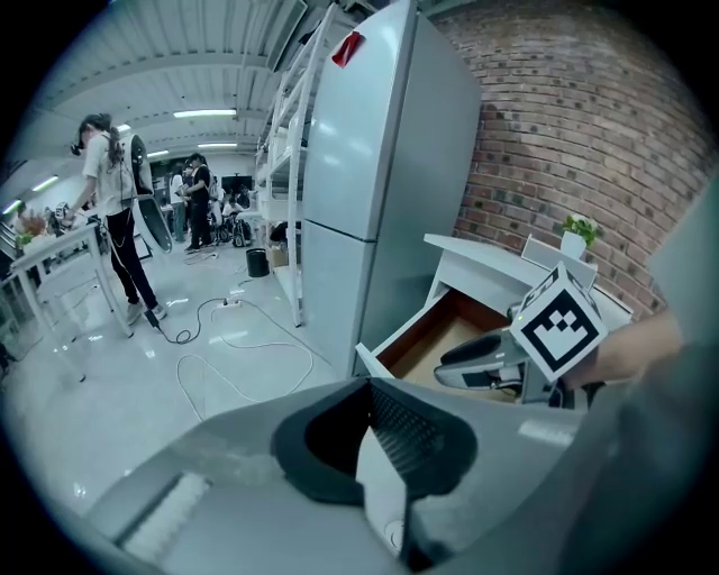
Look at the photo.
Find the distance between the grey refrigerator at 370,190 and the camera. Measure in centimetres. Leave out the unit.
38.7
what is distance of the point at 288,273 to the camera
Measure in centimetres. Leave out the unit.
133.0
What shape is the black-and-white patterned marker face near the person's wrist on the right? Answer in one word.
Square
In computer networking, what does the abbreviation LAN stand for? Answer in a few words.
Local area network
Distance of the drawer at 433,344 from the lens? Measure in centimetres. Leave out the unit.
41.7
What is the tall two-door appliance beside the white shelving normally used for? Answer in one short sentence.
It is used to keep food and drinks cold.
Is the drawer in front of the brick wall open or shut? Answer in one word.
Open
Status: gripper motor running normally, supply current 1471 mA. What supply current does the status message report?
1471 mA
